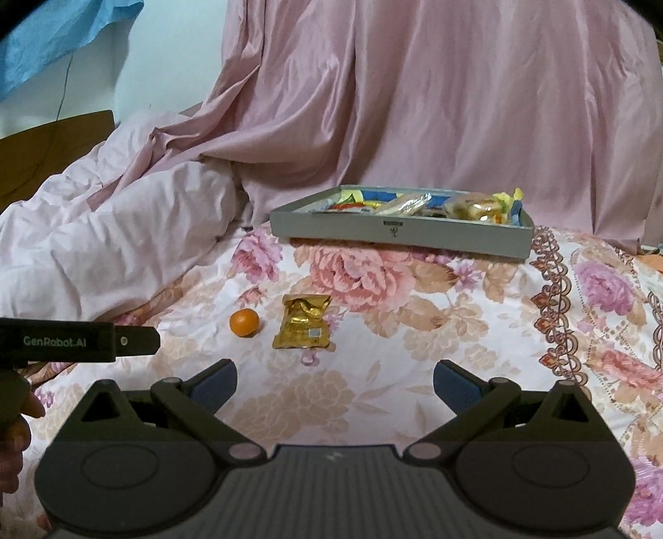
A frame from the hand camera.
> How far away from the viewer does the floral sheet @ <477, 332> sit? In centimeters, please. Answer in a sentence.
Measured from the camera, the floral sheet @ <477, 332> is 30 centimeters away.
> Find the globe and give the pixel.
This photo doesn't show any globe.
> What's the camera depth reading for the packet @ <303, 321>? In centimeters, please. Answer in a sentence.
Looking through the camera, the packet @ <303, 321> is about 35 centimeters away.
> the fruit, width
In centimeters, please. Tell me briefly.
The fruit measures 4 centimeters across.
